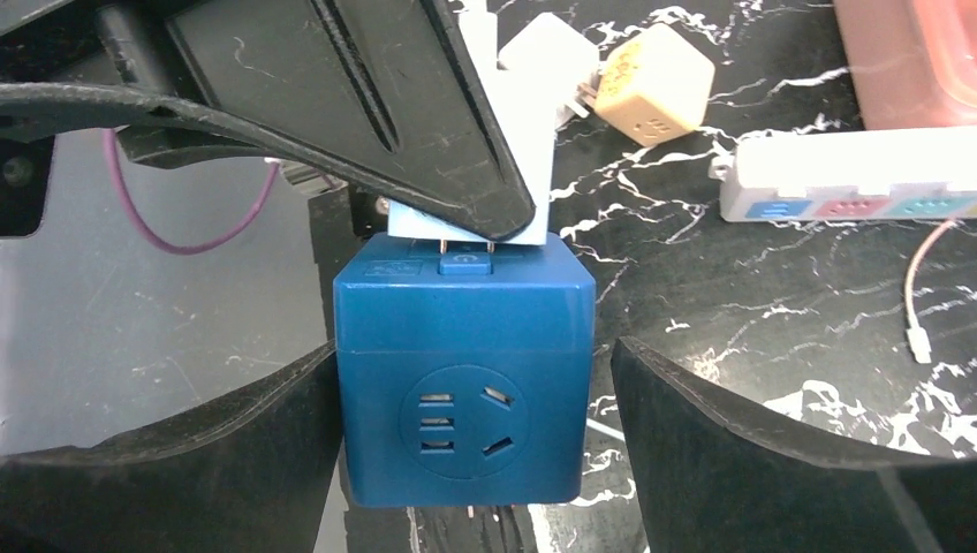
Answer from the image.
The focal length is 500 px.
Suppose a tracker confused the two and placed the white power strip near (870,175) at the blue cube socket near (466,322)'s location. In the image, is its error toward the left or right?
left
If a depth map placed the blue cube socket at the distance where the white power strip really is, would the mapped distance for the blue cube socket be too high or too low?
too high
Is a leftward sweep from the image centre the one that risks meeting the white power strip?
no
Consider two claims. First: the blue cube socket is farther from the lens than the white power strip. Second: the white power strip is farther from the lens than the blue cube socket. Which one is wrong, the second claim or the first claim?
the first claim
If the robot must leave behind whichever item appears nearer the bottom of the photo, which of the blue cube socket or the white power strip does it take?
the white power strip
